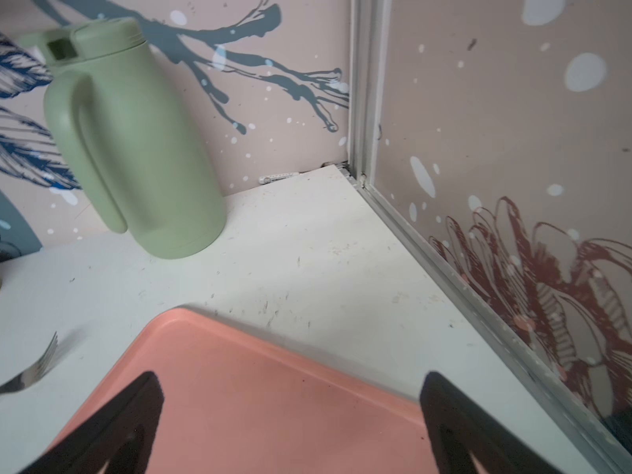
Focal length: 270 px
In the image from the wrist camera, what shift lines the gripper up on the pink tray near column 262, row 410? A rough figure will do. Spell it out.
left: three centimetres, then down: fifteen centimetres
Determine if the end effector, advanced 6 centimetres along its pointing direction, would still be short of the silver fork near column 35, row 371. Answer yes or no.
yes
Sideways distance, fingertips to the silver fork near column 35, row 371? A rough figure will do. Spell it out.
left: twenty-eight centimetres
